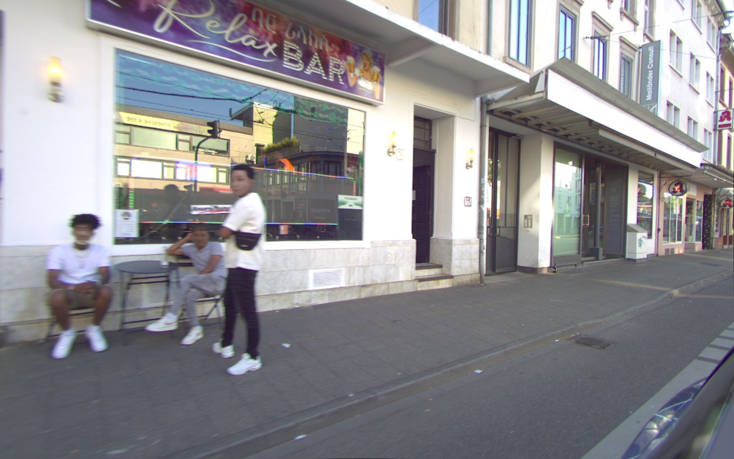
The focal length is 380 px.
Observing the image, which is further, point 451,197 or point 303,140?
point 303,140

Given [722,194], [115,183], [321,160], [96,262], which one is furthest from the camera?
[722,194]

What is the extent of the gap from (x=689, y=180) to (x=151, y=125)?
22823 millimetres

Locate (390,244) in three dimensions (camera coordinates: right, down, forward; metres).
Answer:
(0.50, 0.34, 6.69)

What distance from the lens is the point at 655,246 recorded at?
1571cm

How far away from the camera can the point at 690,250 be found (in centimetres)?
1857

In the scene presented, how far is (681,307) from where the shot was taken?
7.27 meters

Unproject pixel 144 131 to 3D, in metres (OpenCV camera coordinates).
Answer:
(-5.17, -2.14, 9.02)

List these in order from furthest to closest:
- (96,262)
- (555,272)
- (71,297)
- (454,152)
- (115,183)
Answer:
(555,272)
(454,152)
(115,183)
(96,262)
(71,297)

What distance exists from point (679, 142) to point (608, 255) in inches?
165

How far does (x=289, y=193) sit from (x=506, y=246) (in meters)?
7.26

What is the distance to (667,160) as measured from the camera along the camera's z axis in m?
14.7

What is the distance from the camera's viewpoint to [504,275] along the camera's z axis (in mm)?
9435

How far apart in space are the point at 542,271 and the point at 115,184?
31.6ft

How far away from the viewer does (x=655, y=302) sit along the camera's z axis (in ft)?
25.5

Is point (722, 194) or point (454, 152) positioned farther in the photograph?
point (722, 194)

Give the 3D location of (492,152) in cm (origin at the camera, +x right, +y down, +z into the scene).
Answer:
(335, -178, 972)

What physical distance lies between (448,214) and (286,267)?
3.85 m

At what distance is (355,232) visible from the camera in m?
6.28

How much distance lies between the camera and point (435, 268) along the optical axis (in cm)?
776

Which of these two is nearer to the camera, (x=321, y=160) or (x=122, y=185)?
(x=122, y=185)

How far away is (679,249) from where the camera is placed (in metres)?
17.7

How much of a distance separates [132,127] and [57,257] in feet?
20.7
